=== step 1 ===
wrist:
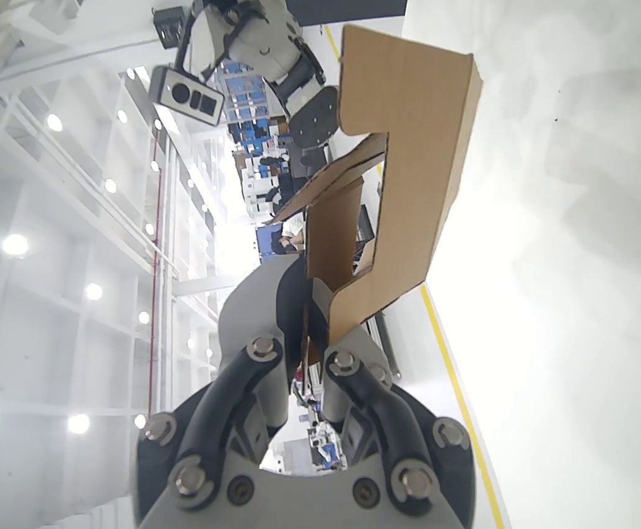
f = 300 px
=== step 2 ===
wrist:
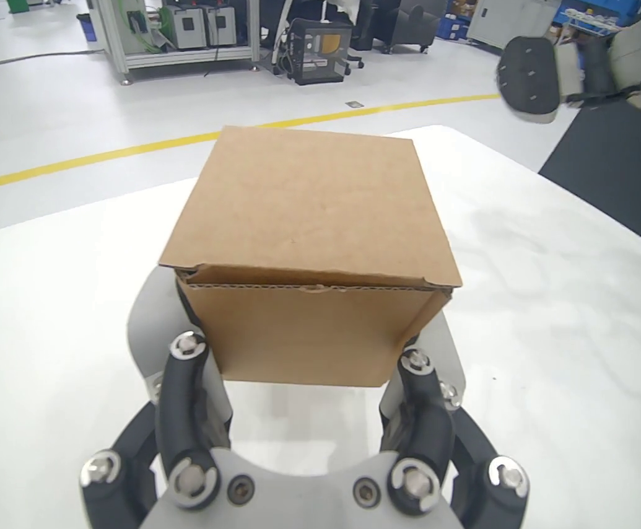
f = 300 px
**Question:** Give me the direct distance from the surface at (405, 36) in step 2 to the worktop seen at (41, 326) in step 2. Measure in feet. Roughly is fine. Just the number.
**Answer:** 16

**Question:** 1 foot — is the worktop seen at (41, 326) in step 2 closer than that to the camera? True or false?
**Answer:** True

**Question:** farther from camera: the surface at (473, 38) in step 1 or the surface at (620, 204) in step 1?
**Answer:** surface at (473, 38) in step 1

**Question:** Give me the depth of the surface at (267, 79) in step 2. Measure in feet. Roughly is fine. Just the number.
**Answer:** 9

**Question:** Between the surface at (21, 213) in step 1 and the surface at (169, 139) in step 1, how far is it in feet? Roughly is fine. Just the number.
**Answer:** 13

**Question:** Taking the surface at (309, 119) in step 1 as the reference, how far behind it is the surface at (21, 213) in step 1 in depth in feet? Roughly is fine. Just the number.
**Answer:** 12

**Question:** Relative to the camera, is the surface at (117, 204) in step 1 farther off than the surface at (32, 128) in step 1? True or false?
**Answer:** True

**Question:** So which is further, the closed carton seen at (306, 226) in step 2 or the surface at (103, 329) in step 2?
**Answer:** surface at (103, 329) in step 2

